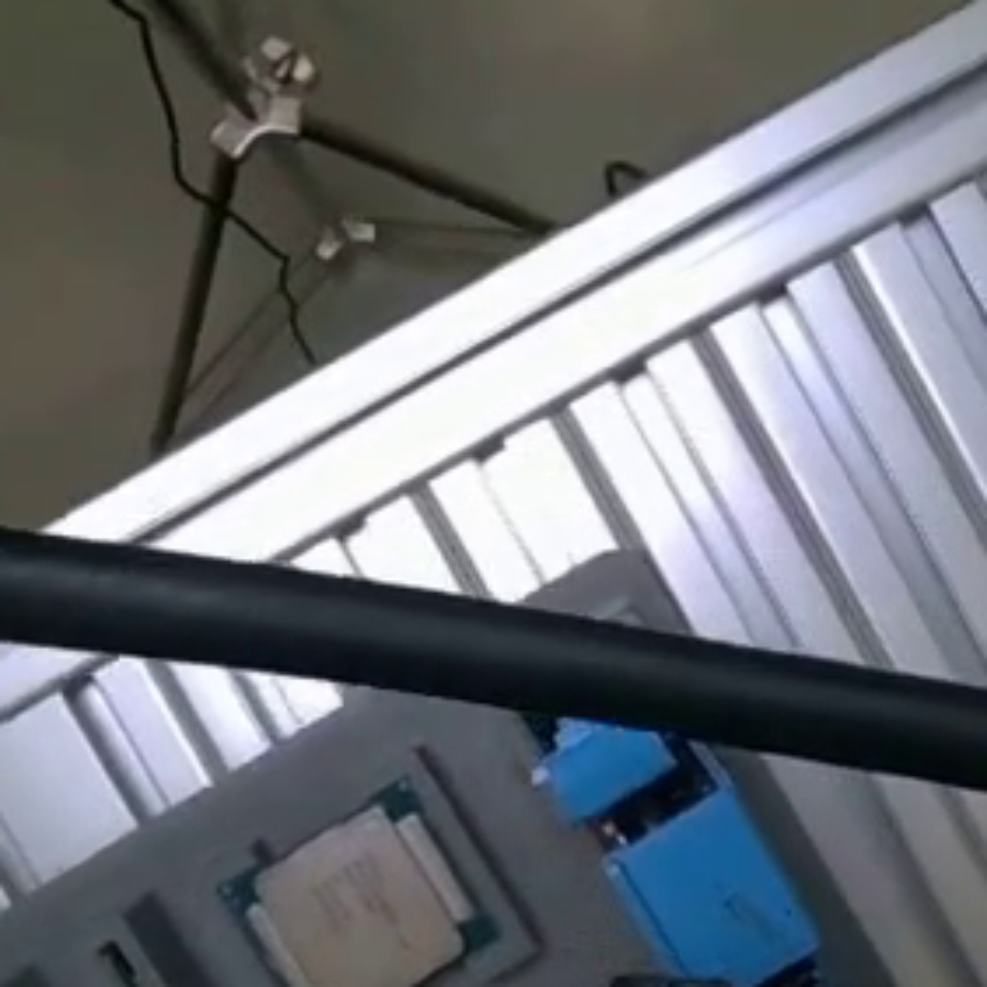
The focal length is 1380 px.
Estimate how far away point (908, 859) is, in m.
0.351
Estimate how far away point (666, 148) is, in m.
1.180
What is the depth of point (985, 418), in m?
0.344
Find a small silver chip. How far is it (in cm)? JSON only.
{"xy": [365, 911], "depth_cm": 32.9}
